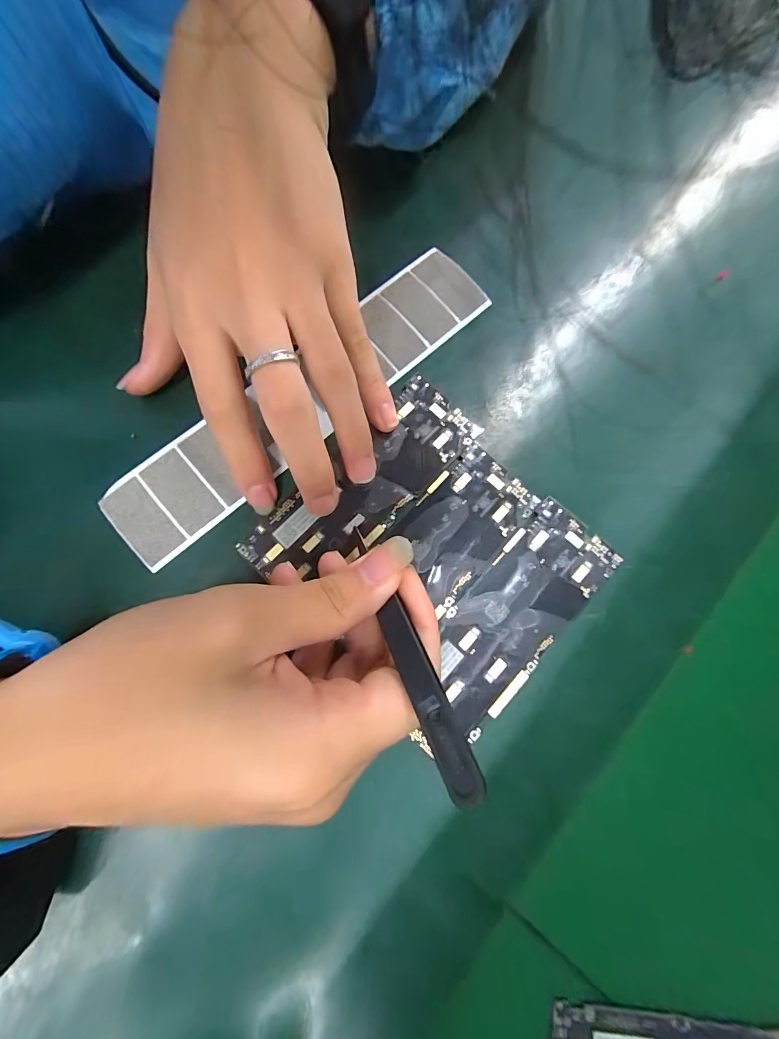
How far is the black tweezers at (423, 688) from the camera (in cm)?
14.1
